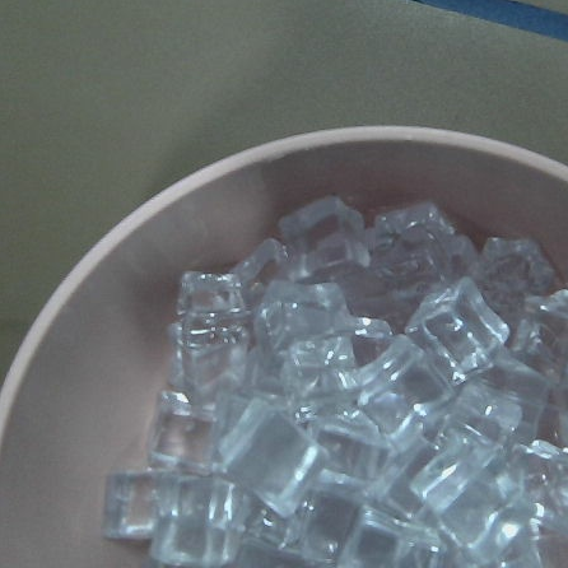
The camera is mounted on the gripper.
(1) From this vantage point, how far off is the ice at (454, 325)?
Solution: I'd say 18.2 centimetres.
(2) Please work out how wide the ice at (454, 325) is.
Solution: The ice at (454, 325): about 2.3 centimetres.
